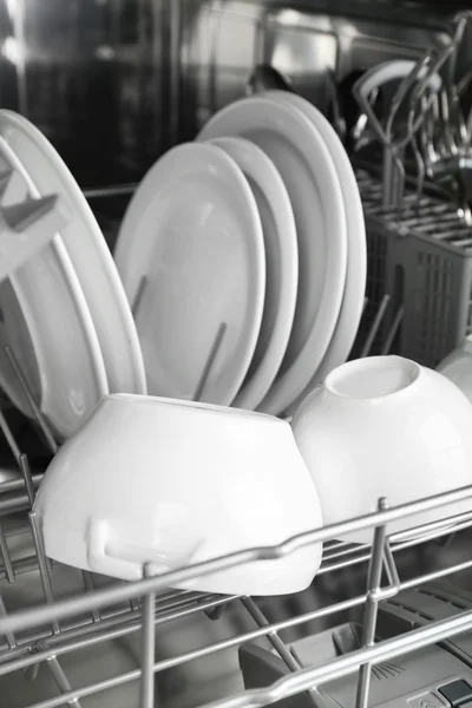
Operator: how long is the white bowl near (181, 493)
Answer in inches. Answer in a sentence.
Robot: I'd say 5.7 inches.
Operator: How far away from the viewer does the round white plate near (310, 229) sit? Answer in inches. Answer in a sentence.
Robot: It's 40.4 inches away.
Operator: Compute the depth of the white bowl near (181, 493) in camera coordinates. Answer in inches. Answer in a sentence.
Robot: Its depth is about 28.9 inches.
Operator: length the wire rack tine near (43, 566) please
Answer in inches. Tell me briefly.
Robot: Estimated 2.8 inches.
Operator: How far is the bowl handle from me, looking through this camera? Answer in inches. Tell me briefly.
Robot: Looks like 28.7 inches.
